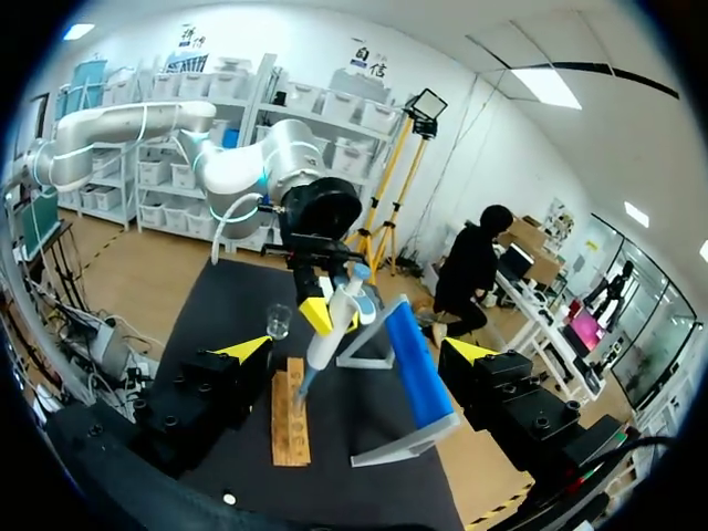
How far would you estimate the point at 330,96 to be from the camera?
148.1cm

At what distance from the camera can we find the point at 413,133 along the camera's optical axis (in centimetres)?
197.1

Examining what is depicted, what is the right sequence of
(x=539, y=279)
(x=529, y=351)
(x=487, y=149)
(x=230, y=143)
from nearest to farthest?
(x=230, y=143) → (x=529, y=351) → (x=487, y=149) → (x=539, y=279)

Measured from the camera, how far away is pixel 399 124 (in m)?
1.667

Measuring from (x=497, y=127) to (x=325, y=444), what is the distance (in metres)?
3.315

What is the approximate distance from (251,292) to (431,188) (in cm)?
238.7

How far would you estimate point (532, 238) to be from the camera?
2.894 metres

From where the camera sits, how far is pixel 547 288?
2.727 meters

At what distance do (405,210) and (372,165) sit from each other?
77.3 cm

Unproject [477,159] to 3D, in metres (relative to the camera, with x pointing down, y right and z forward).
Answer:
(-1.236, 1.471, 2.444)

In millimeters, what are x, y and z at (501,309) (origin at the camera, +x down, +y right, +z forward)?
(709, 2038, 2834)

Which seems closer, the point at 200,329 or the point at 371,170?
the point at 200,329

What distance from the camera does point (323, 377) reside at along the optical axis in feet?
1.795

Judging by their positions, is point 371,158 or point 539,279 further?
point 539,279

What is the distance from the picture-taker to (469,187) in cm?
263.5

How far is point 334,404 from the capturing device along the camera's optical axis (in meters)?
0.488

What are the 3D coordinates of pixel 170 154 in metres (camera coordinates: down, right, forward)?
(-1.118, -1.995, 1.688)

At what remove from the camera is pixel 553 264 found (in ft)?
8.398

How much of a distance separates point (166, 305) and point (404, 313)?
66.00 inches

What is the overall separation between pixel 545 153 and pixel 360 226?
3197 mm

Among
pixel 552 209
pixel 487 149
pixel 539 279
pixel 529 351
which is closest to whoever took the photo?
pixel 529 351

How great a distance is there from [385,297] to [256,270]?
1.643 m

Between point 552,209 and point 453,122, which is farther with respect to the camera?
point 552,209
